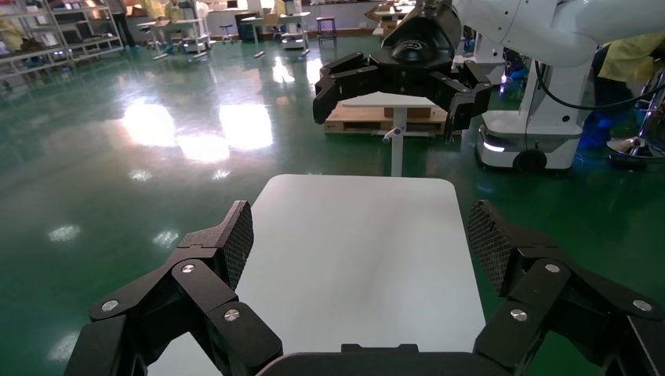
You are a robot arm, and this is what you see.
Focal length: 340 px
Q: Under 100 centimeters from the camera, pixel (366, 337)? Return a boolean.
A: true
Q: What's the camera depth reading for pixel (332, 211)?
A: Close to 89.2 centimeters.
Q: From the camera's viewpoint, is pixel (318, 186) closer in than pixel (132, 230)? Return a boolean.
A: true
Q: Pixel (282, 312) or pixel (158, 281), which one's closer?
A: Pixel (158, 281) is the nearer one.
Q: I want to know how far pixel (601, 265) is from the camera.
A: About 151.4 centimeters.
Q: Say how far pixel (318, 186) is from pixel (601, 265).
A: I'd say 139.5 centimeters.
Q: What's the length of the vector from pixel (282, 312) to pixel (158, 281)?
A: Estimated: 57.2 centimeters.
